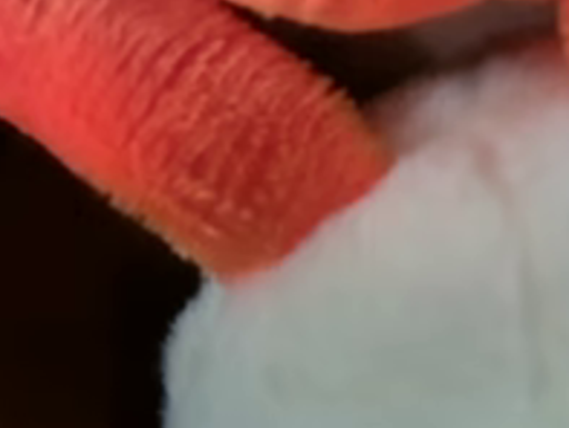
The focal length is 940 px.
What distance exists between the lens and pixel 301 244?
0.229ft

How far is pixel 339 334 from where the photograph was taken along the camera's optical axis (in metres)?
0.067

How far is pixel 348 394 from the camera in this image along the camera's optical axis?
2.65 inches

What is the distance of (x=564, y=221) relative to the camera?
0.062 metres

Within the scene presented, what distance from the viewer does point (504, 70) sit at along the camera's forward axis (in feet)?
0.237

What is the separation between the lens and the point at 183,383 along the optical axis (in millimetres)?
78

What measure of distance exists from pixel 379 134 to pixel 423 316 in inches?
0.61

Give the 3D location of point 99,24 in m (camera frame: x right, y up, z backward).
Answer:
(-0.012, 0.013, -0.069)

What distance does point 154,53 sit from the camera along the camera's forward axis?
69 mm

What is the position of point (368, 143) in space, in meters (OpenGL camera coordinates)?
(0.006, 0.005, -0.070)

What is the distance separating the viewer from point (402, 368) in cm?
6.5

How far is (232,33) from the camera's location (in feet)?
0.229

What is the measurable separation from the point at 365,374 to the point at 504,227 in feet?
0.047

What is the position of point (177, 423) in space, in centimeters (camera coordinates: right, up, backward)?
(-0.8, -1.7, -7.8)
